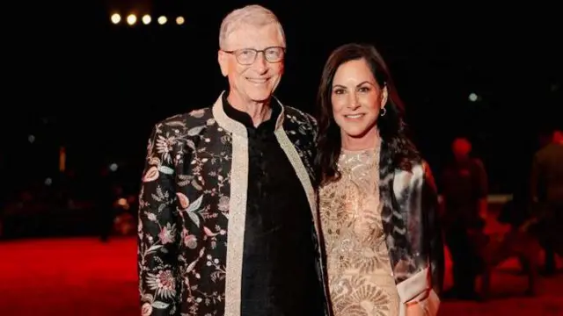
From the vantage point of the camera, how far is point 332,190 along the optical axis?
3.19 meters

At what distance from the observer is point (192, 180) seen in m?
2.79

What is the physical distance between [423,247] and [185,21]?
16322 mm

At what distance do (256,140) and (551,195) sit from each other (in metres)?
7.46

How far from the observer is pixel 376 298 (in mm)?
3084

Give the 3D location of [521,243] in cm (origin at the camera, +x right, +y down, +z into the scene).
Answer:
(241, 86, 874)

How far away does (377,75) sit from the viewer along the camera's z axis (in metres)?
3.15

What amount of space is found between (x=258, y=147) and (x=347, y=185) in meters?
0.44

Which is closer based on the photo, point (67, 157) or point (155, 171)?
point (155, 171)

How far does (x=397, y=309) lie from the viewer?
3.05 meters

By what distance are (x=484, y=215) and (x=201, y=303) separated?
7.04 meters

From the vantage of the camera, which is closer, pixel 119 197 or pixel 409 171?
pixel 409 171

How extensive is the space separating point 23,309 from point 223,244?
5.95 meters

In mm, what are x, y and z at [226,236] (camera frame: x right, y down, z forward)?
(-175, 251, 2775)

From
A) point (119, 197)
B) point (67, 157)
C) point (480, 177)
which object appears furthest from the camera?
point (67, 157)

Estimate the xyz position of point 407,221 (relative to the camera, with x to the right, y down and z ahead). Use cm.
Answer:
(43, 22, 295)

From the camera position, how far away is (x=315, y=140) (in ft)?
10.5

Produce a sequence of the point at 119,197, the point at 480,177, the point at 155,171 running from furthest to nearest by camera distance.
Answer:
the point at 119,197, the point at 480,177, the point at 155,171

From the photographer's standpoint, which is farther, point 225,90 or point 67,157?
point 67,157

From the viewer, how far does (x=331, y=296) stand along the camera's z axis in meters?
3.16

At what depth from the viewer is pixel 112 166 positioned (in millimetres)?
25734

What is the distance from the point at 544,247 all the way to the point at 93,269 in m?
5.46

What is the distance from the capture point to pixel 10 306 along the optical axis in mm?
8312
